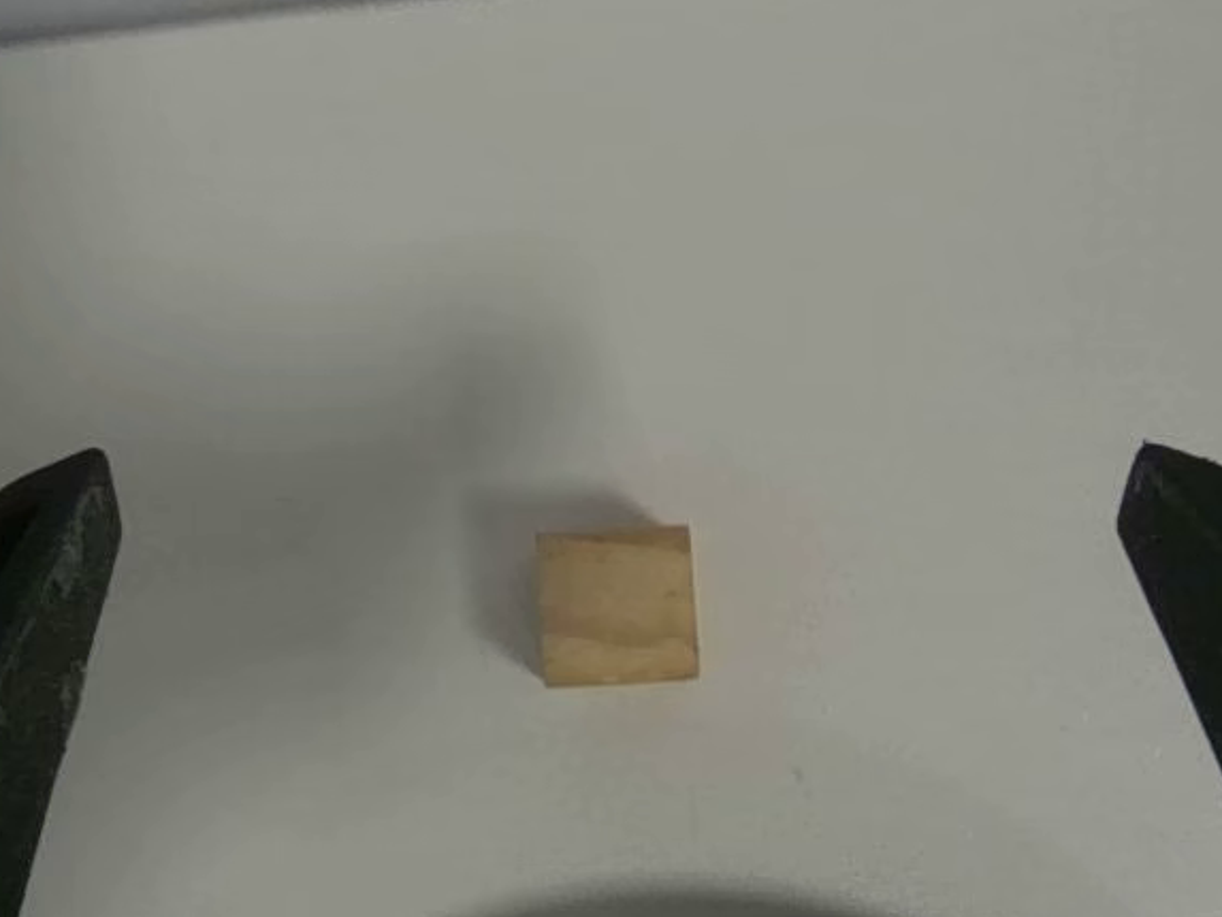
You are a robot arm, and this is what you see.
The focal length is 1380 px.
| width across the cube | 1.1 inches |
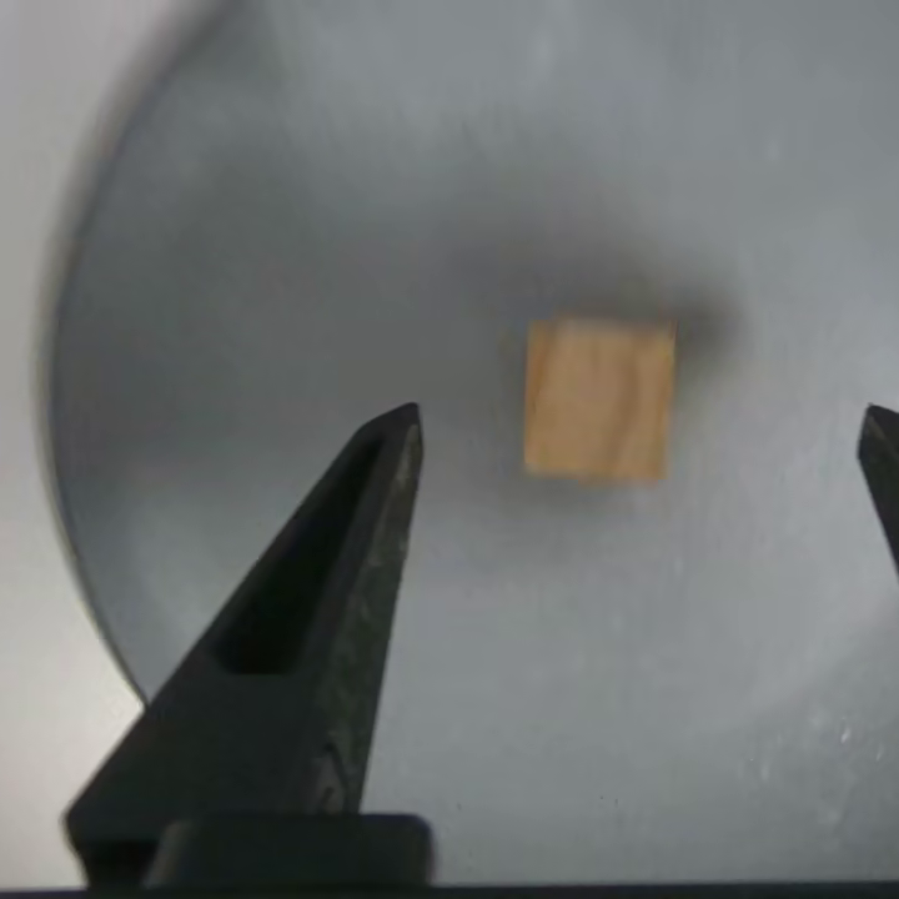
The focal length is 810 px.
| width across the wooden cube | 1.1 inches |
